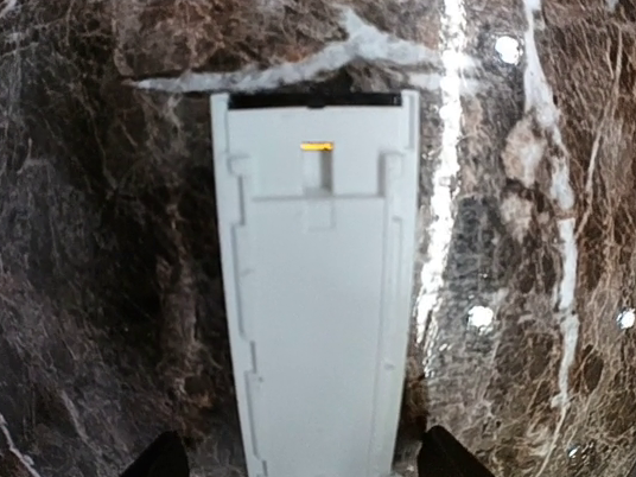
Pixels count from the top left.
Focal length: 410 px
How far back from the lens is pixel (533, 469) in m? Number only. 0.11
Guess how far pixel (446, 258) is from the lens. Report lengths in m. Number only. 0.09
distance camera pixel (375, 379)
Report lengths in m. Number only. 0.06
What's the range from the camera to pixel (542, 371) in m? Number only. 0.10
